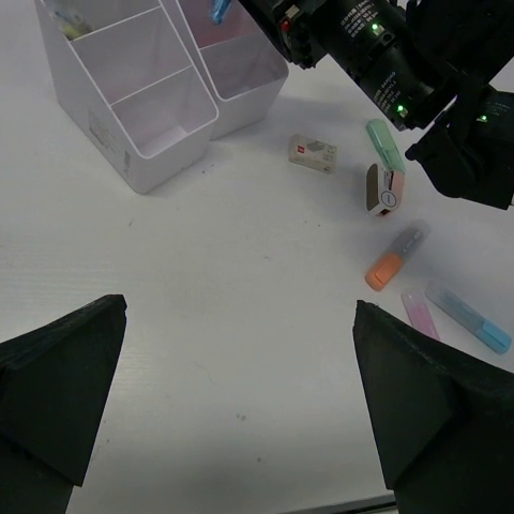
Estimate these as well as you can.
[request] How deep is the small eraser at (x=314, y=154) relative to the fingertips, in the gripper's pointing direction? Tell me briefly.
[reply] About 12.8 in.
[request] Which side of the fingers is the orange highlighter at (x=411, y=238) on, and how far over? Tell me briefly.
[reply] From here, 7.5 in right.
[request] How much more forward travel do the fingers need to be level with the pink highlighter at (x=414, y=300)? Tell me briefly.
[reply] Still 7.4 in.
[request] Would moving the gripper 10 in in its pointing direction leave it still before the blue highlighter at (x=473, y=321)? True or false?
[reply] False
[request] State whether the blue highlighter at (x=473, y=321) appears left or right of the gripper. Answer in a sentence.
[reply] I'd say right.
[request] You're trying to reach the pink highlighter at (x=414, y=300). Move left or right? Tell me briefly.
[reply] Hmm, right.
[request] Which way is the small eraser at (x=314, y=154) from the fingertips, left or right, and how far? Answer in a sentence.
[reply] That's 2.9 in right.
